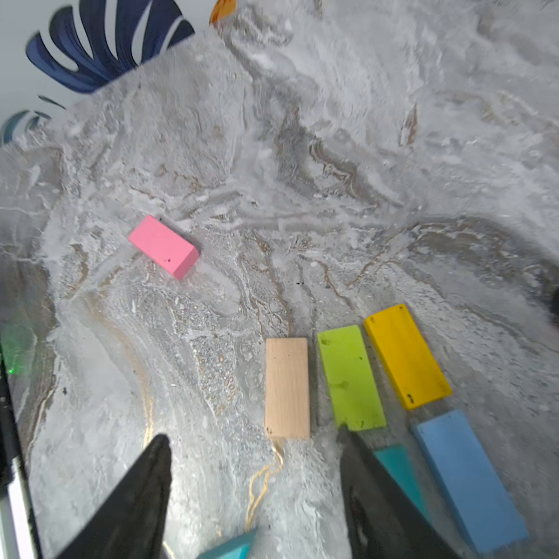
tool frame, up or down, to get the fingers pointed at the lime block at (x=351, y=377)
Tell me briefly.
Shift down.
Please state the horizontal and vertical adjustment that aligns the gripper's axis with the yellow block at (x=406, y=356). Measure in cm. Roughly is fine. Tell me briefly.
Move 10 cm right and 5 cm down.
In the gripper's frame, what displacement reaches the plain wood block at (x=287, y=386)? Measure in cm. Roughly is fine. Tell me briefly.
Go 2 cm right, 7 cm down and 9 cm forward.
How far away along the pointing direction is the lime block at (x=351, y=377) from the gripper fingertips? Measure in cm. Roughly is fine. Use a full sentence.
The along-axis distance from the fingertips to the lime block at (x=351, y=377) works out to 9 cm.
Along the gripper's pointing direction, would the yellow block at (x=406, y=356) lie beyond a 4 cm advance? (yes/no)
yes
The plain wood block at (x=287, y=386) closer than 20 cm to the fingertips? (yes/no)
yes
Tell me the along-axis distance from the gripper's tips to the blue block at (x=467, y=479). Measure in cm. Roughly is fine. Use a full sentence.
The forward distance from the fingertips along the approach axis to the blue block at (x=467, y=479) is 5 cm.
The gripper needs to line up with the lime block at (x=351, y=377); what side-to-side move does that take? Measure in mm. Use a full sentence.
I need to move sideways to line up with the lime block at (x=351, y=377), and the move is 60 mm right.
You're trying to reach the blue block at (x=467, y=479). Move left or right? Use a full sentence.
For alignment with the blue block at (x=467, y=479), the direction of travel is right.
